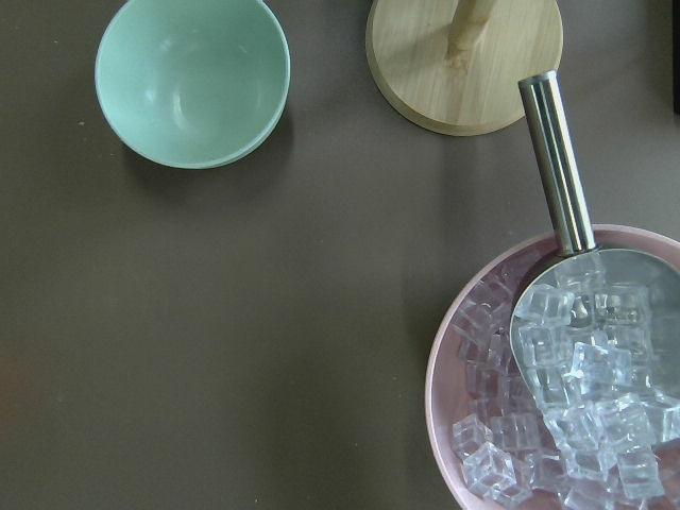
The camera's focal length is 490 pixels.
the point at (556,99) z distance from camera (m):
0.245
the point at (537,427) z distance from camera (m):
0.308
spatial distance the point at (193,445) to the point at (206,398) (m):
0.037
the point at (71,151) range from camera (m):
0.395
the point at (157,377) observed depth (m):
0.382
